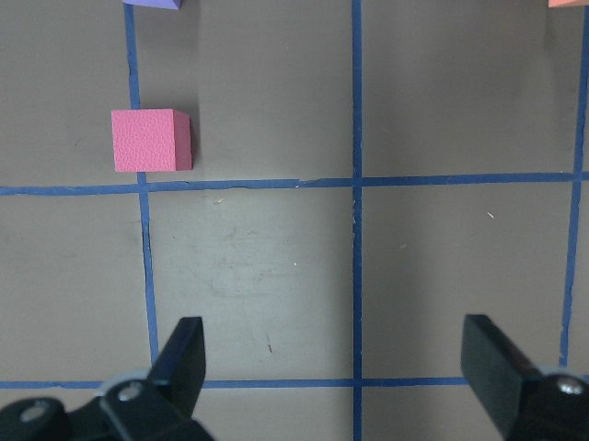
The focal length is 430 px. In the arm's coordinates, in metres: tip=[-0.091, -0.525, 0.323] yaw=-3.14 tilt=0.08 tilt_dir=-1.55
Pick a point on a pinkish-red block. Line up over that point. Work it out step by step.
Pinkish-red block: at (150, 137)
Going straight down, the gripper lands at: (319, 216)
Gap right in the image ~ -0.164 m
Gap up in the image ~ 0.086 m
Image right, in the arm's axes = (cos(yaw), sin(yaw)) = (cos(-3.14), sin(-3.14)) = (-1.000, -0.002)
Image up, in the arm's axes = (-sin(yaw), cos(yaw)) = (0.002, -1.000)
Move = gap right * image right + gap up * image up = -0.164 * (-1.000, -0.002) + 0.086 * (0.002, -1.000) = (0.164, -0.086) m
Target = tip + move = (-0.091, -0.525) + (0.164, -0.086) = (0.073, -0.611) m
Length of the move = sqrt(0.164**2 + (-0.086)**2) = 0.185 m
Already lined up (within 0.02 m)? 0.185 >= 0.02, so no
